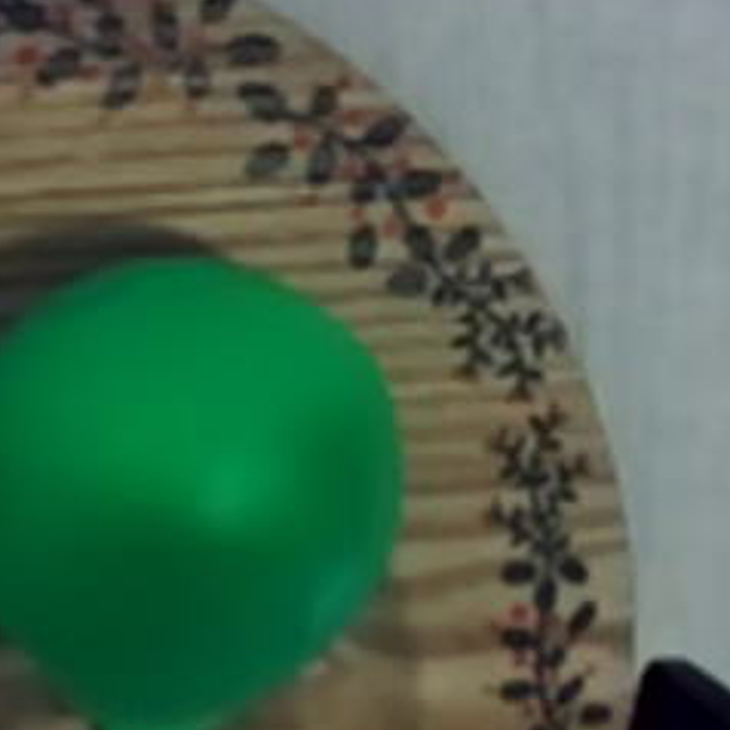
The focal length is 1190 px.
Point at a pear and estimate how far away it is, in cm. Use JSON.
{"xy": [176, 498], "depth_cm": 16.9}
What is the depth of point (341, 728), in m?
0.241
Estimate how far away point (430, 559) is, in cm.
23.5
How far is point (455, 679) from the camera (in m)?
0.244
